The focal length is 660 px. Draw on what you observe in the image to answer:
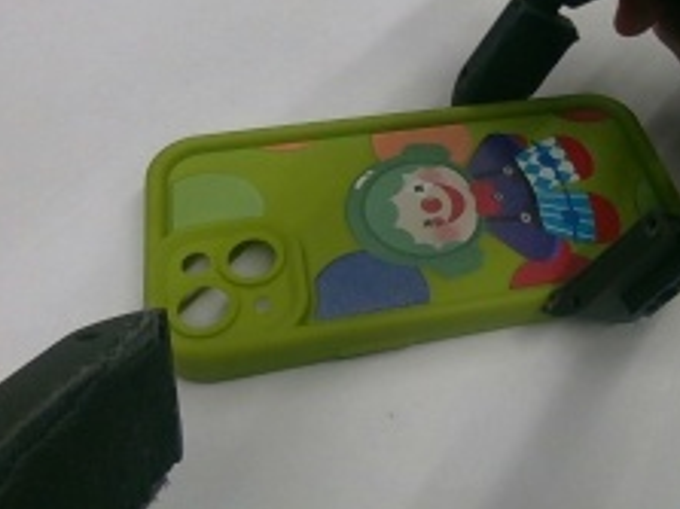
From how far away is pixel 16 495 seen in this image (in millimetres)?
62

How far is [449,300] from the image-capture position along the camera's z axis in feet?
0.555

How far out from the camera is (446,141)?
0.202m

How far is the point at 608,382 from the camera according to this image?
0.164 m

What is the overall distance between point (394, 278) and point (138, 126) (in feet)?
0.351

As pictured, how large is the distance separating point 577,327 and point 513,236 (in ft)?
0.101

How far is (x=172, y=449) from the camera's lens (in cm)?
8.9

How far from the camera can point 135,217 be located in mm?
207

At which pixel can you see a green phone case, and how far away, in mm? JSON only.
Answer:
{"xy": [407, 245], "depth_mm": 180}

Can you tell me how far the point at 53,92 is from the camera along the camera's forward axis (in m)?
0.241

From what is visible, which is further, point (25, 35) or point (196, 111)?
point (25, 35)

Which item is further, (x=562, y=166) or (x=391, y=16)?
(x=391, y=16)

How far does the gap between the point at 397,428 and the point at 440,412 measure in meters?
0.011

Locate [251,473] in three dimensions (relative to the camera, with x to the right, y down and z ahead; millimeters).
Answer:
(-20, 52, 158)

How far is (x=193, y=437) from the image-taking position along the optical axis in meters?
0.165

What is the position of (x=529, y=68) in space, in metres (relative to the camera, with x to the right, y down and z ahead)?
(0.059, -0.058, 0.203)

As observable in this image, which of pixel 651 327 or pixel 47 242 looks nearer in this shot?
pixel 651 327

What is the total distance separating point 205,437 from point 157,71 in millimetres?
137
